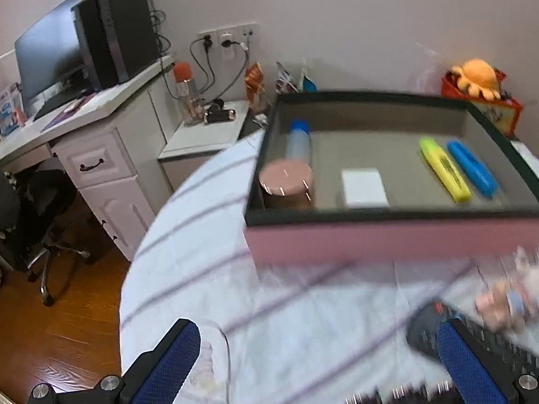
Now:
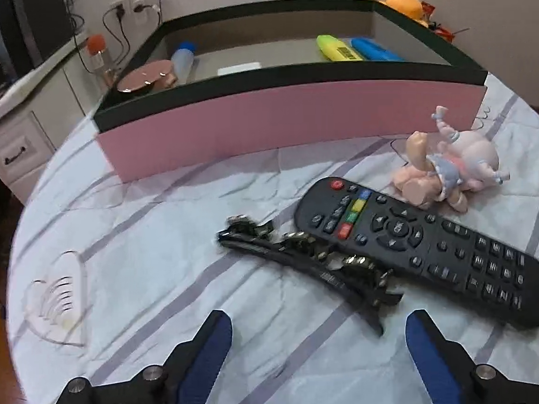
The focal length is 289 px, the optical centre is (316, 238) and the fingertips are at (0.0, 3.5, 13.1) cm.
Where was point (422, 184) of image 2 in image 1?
[497, 315]
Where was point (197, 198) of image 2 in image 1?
[331, 301]
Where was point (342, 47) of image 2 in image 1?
[443, 156]
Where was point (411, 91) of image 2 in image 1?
[500, 229]
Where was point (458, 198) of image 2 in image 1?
[519, 323]
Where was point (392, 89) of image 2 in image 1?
[490, 230]
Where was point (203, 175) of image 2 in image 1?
[334, 280]
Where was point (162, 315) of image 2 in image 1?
[302, 393]
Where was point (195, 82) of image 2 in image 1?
[334, 211]
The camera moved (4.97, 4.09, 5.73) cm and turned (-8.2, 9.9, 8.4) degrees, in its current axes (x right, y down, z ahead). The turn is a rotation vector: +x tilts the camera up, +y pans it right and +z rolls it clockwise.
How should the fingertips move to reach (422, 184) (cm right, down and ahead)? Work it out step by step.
Same point in image 1: (497, 315)
Lens distortion: too large to triangulate
Depth by eye ≈ 14.3 cm
Right of the camera ≈ 5.6 cm
Down from the camera ≈ -2.8 cm
From the fingertips = (right, down, depth) - fingertips = (5.6, -2.8, 14.3) - (0.0, 3.5, 13.1) = (5.6, -6.3, 1.2) cm
Between the fingers? no
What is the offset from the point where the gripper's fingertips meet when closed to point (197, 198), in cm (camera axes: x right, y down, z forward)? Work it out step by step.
Same point in image 1: (331, 301)
Lens distortion: too large to triangulate
Depth by eye ≈ 16.1 cm
Right of the camera ≈ -7.1 cm
Down from the camera ≈ -2.4 cm
From the fingertips = (right, down, depth) - fingertips = (-7.1, -2.4, 16.1) - (0.0, 3.5, 13.1) = (-7.1, -5.9, 3.0) cm
Between the fingers? no
